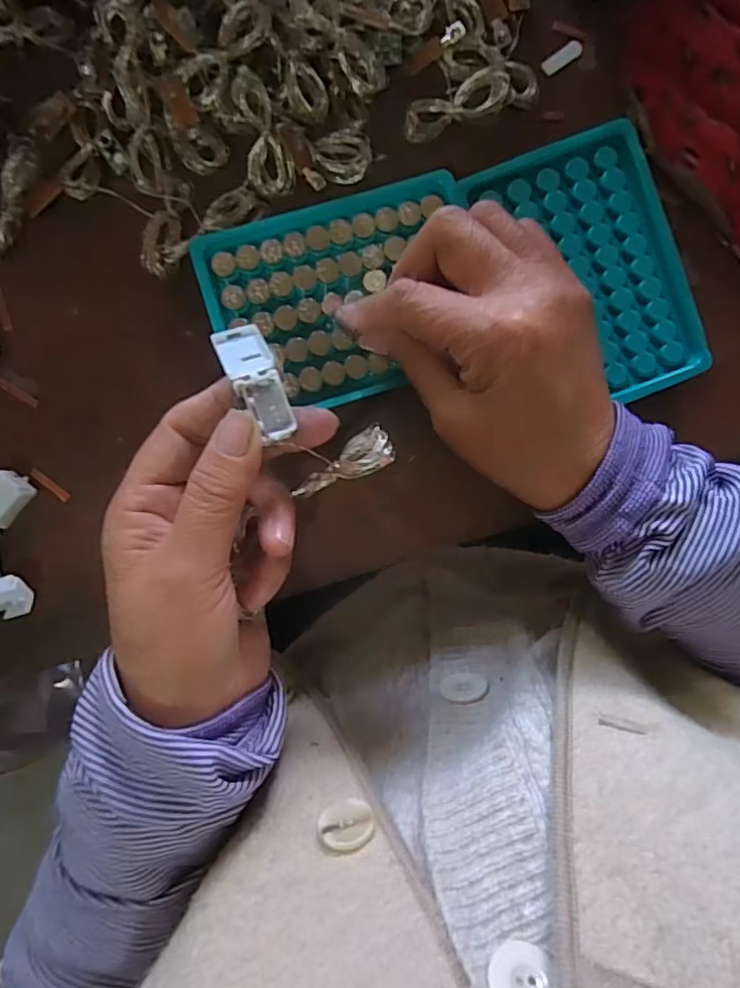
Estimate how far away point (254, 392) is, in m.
0.22
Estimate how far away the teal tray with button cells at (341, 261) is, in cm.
28.0
